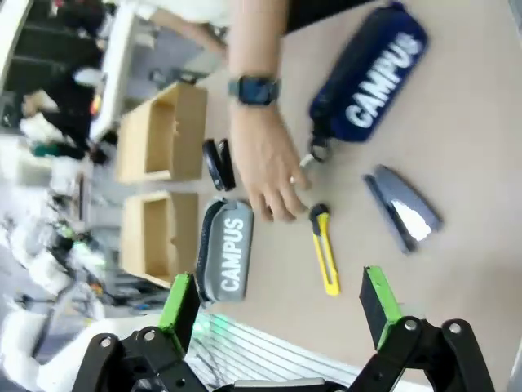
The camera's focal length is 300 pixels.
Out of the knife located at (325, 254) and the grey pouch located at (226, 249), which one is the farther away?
The grey pouch

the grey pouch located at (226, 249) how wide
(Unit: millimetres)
Roughly 98 mm

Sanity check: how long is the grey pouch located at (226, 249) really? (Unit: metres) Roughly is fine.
Roughly 0.21 m

